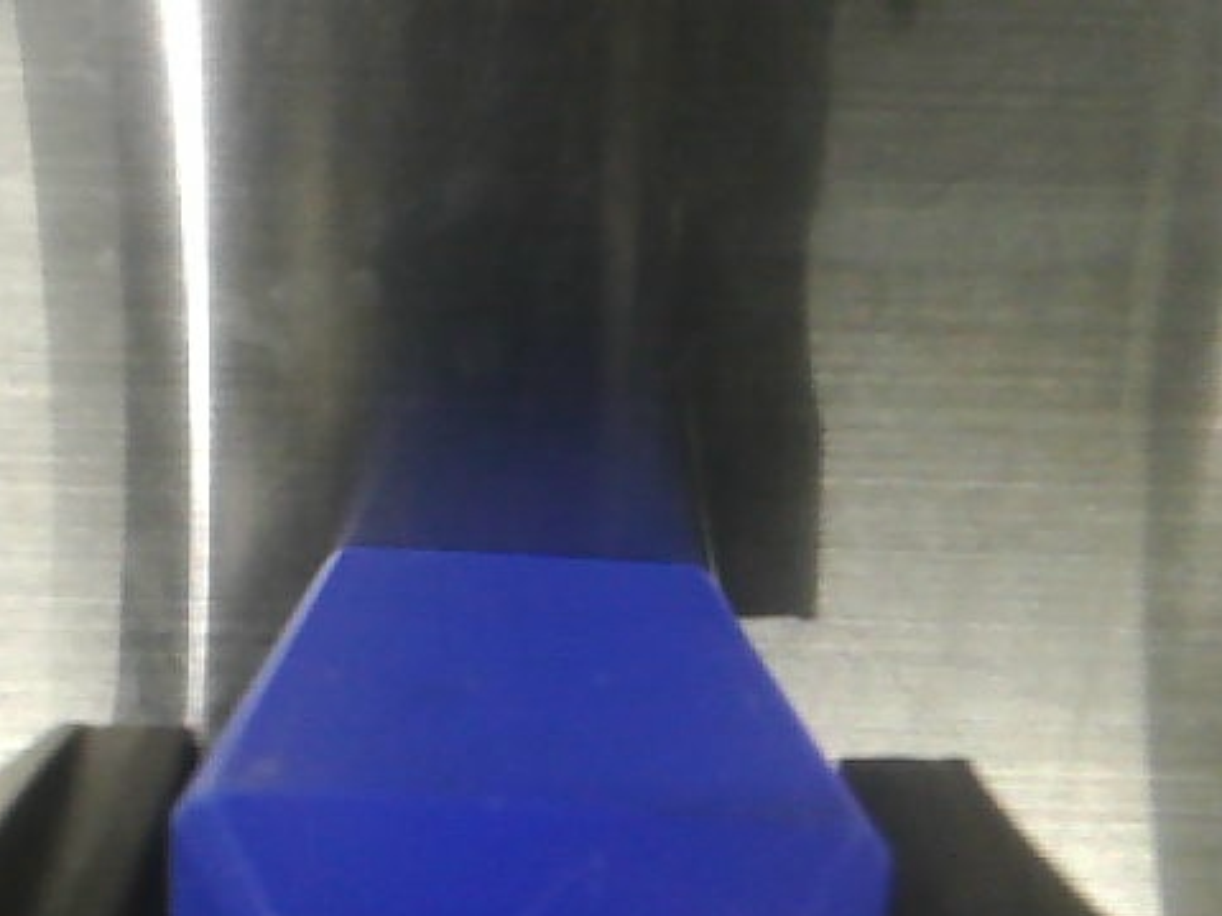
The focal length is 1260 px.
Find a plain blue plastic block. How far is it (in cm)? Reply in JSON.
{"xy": [534, 881], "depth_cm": 7.7}
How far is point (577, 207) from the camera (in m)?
0.138
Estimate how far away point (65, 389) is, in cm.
14.5
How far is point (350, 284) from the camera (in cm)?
14.1
